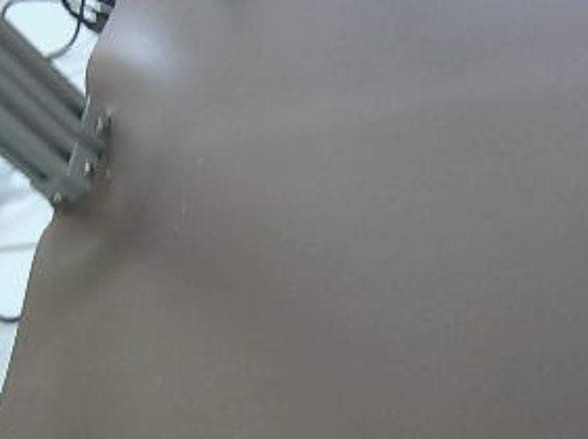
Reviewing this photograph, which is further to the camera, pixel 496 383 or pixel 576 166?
pixel 576 166

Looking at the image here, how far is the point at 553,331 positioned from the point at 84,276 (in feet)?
0.918

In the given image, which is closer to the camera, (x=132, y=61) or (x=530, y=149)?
(x=530, y=149)

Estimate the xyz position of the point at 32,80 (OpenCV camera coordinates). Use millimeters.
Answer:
(-157, -83, 607)

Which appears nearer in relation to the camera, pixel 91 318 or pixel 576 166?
pixel 576 166

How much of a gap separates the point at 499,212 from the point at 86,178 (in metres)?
0.268

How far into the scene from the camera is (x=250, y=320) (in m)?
0.504

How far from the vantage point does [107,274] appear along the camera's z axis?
565 mm

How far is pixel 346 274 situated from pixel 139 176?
0.163m

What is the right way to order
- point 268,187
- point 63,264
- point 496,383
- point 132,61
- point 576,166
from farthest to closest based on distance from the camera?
point 132,61, point 63,264, point 268,187, point 576,166, point 496,383

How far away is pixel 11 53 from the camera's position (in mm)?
593

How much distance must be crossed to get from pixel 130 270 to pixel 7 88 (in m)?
0.134

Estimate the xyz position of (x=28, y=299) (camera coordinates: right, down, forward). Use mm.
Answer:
(-159, 49, 590)

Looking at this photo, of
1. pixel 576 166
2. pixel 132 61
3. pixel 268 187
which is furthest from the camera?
pixel 132 61

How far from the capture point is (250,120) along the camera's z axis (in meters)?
0.565

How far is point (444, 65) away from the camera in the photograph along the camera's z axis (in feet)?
1.692

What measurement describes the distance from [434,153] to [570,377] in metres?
0.140

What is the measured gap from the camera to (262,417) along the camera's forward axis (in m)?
0.475

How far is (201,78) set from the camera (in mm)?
597

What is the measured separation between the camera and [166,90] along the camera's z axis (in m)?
0.607

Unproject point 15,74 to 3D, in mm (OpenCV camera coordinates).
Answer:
(-164, -85, 597)

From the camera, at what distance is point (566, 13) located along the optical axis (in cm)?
49.4

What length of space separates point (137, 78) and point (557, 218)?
294 millimetres
